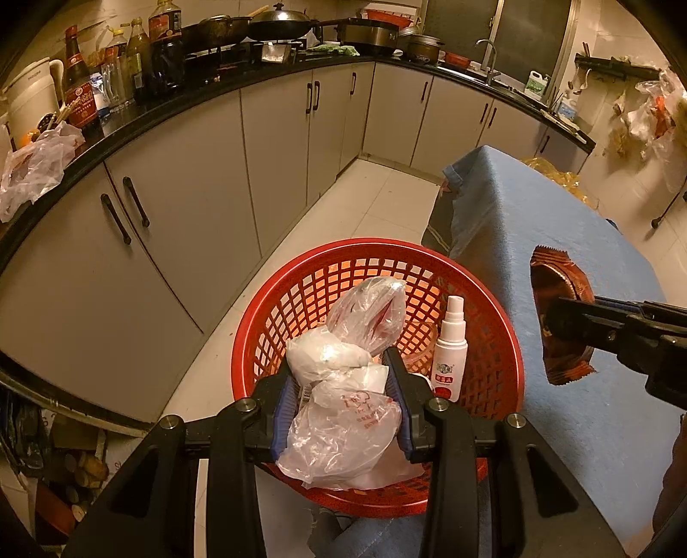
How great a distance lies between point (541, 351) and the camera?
0.179 meters

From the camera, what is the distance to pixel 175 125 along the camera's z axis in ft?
1.291

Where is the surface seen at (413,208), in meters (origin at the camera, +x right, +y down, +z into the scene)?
(0.424, -0.452, 1.475)

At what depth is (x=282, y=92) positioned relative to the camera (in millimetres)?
658

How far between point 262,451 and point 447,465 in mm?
53

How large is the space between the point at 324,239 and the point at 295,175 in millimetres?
342

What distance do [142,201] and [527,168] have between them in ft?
2.693

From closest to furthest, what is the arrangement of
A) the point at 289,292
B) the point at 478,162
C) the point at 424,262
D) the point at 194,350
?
1. the point at 289,292
2. the point at 424,262
3. the point at 478,162
4. the point at 194,350

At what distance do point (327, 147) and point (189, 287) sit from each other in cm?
93.8

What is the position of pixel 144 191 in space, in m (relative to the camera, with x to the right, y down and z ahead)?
(-0.405, -0.192, 0.403)

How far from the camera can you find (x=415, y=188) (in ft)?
5.264

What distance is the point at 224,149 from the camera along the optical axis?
1.895 feet

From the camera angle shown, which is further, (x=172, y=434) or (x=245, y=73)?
(x=245, y=73)

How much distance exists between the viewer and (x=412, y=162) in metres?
1.628

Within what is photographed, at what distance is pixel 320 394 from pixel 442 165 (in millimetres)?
1819

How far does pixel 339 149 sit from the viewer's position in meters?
1.342

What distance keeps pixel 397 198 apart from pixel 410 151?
401 mm

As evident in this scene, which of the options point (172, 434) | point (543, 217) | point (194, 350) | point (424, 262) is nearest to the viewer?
point (172, 434)

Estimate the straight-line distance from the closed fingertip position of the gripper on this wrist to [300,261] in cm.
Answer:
9.5

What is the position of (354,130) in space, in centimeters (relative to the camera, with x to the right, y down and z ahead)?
(8.0, -95.5, 142.9)

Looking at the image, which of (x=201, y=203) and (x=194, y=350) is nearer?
(x=201, y=203)

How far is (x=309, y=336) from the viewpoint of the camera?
0.341 feet

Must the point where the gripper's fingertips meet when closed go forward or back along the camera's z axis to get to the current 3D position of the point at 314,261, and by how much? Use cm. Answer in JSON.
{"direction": "forward", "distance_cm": 7.9}

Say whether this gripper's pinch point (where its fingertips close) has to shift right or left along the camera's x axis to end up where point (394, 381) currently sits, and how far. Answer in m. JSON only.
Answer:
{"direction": "right", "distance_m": 0.020}

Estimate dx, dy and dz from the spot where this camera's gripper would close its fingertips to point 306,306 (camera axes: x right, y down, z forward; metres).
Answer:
(-0.031, -0.016, 0.102)

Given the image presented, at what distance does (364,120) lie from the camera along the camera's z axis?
149.0 cm
